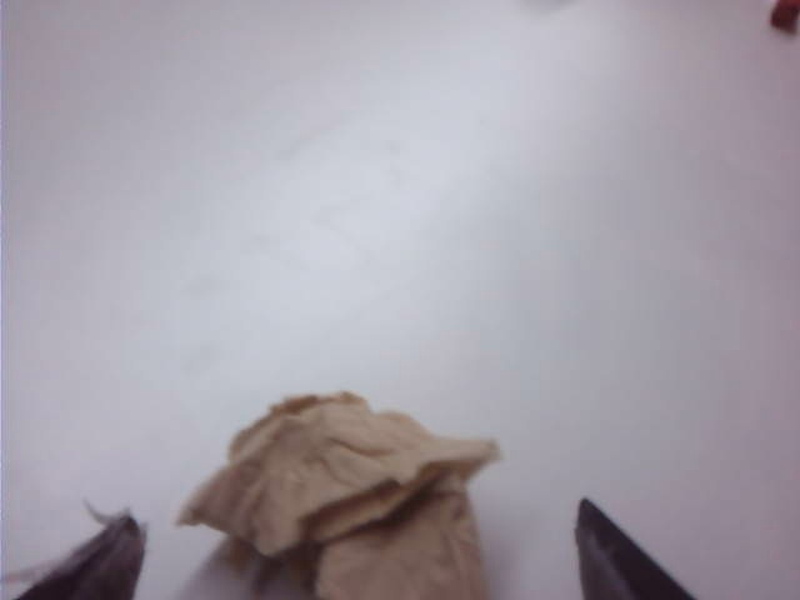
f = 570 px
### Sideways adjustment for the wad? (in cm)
0.4cm to the left.

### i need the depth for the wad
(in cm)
I'd say 12.2cm.

